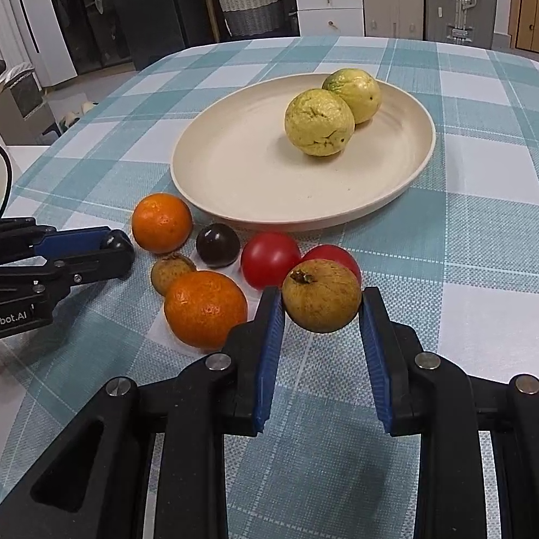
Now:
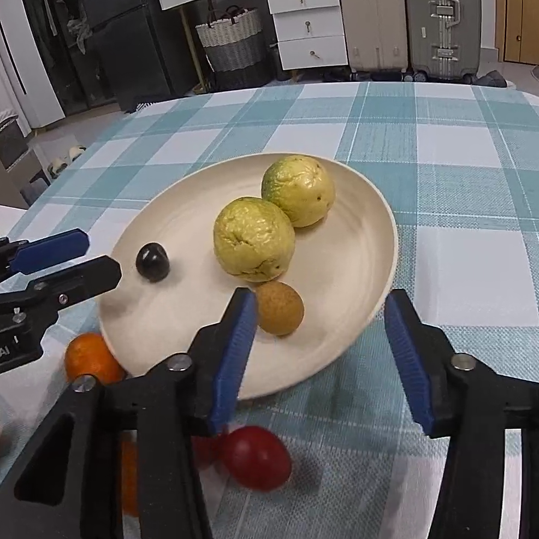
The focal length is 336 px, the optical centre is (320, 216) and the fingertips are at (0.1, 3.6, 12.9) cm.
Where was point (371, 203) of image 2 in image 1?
[410, 110]
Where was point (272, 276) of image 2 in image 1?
[337, 148]
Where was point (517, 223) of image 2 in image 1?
[524, 140]
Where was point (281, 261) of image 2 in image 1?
[346, 135]
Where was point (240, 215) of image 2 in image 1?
[315, 96]
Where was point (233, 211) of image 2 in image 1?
[308, 94]
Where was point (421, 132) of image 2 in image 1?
[443, 76]
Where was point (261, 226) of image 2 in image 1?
[333, 104]
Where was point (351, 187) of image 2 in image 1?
[393, 99]
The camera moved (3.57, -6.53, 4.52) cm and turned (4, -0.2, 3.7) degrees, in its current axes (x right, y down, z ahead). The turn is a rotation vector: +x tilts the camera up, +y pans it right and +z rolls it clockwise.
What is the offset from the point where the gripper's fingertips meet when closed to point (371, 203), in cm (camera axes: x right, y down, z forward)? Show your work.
Match in image 1: (410, 110)
Lens distortion: too large to triangulate
Depth by eye ≈ 21.5 cm
Right of the camera = (x - centre x) × depth / focal length = (371 - 320) × 21.5 / 336 = 3.3 cm
Down from the camera = (y - centre y) × depth / focal length = (203 - 216) × 21.5 / 336 = -0.8 cm
From the fingertips = (right, down, depth) - fingertips = (3.3, -0.8, 21.5) - (0.1, 3.6, 12.9) = (3.2, -4.4, 8.6) cm
Between the fingers? no
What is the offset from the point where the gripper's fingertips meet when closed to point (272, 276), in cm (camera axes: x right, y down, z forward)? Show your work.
Match in image 1: (337, 148)
Lens distortion: small
Without the rotation = (337, 148) rotated by (-4, 0.2, -3.7) degrees = (334, 171)
Parallax in y = 171 - 276 = -105 px
Pixels from centre = 171 - 216 = -45 px
Depth = (focal length × move down - pixels from centre × move ahead) / parallax = (336 × (-6.53) - (-45) × 4.52) / (-105) = (-2194.08 - (-203.4)) / (-105) = -1990.68 / (-105) = 19.0 cm
Right of the camera = (x - centre x) × depth / focal length = (272 - 320) × 19.0 / 336 = -2.7 cm
Down from the camera = (y - centre y) × depth / focal length = (276 - 216) × 19.0 / 336 = 3.4 cm
From the fingertips = (right, down, depth) - fingertips = (-2.7, 3.4, 19.0) - (0.1, 3.6, 12.9) = (-2.8, -0.2, 6.1) cm
Between the fingers? no
